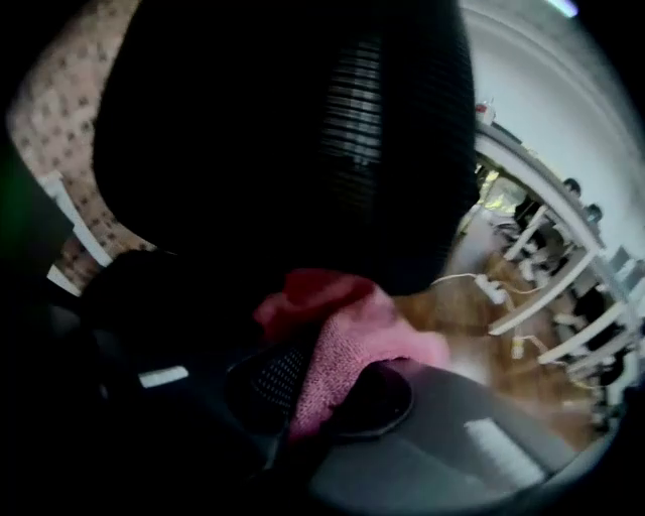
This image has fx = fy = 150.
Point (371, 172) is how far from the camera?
6.4cm
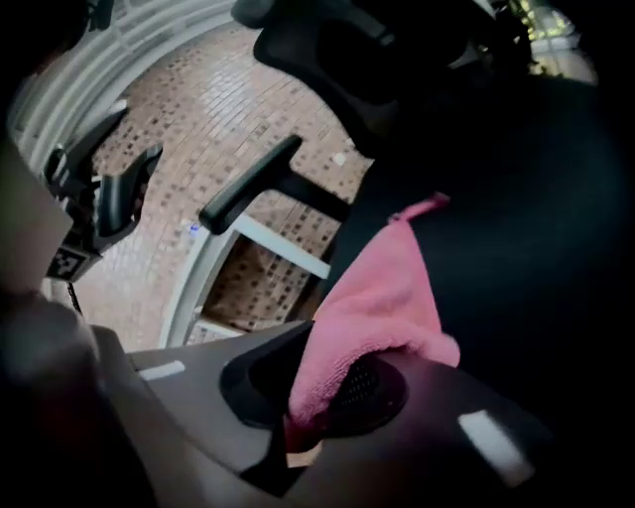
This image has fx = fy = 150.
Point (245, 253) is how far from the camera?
93.2cm
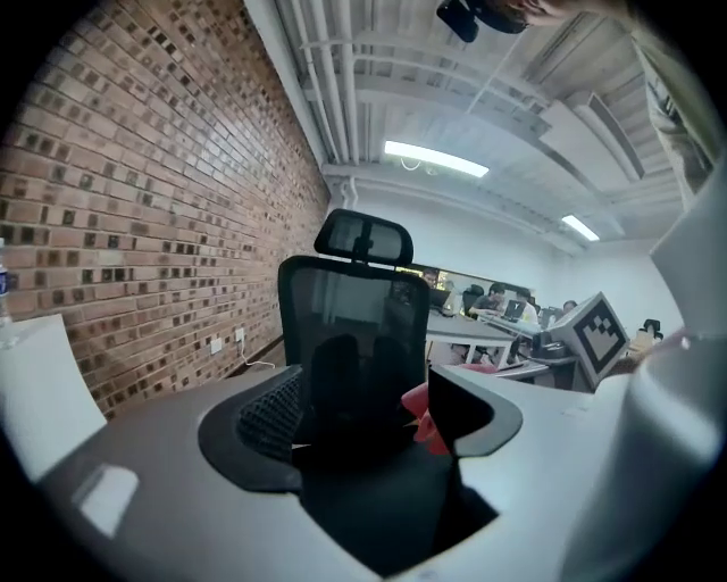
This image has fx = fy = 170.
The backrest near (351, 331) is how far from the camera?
48.5cm
